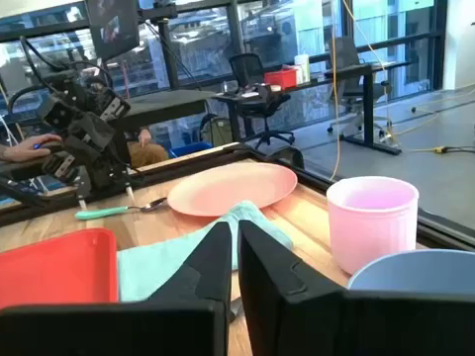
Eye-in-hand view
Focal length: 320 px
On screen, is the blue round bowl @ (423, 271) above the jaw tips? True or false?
False.
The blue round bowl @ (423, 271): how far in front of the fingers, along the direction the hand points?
4.8in.
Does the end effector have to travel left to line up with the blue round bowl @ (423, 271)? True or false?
False.
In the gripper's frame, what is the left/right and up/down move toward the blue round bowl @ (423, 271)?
6.8in right and 4.2in down.
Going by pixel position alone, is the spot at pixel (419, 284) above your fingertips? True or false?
False.
